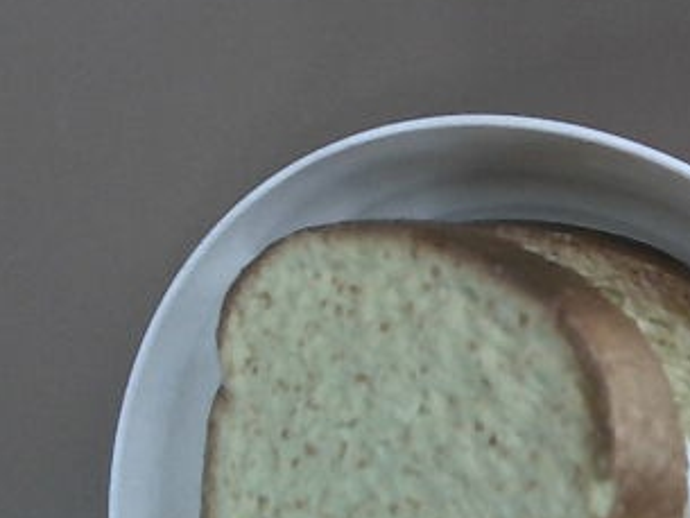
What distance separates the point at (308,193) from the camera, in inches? 8.9 in
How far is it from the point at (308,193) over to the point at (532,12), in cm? 6.1 cm
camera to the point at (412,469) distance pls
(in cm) 16.8 cm
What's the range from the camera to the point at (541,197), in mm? 202 mm
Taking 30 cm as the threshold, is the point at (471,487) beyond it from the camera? no
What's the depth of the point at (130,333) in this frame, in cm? 29.5 cm
